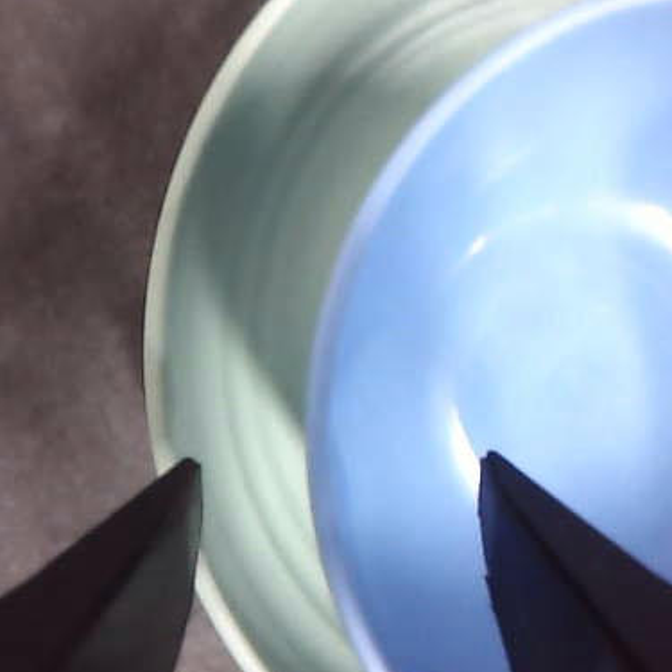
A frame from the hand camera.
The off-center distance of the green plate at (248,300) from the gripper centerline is 2cm to the left.
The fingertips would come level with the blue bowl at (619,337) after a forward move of 6cm.
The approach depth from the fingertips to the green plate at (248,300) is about 4cm.
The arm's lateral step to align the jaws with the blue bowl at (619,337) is 6cm to the right.
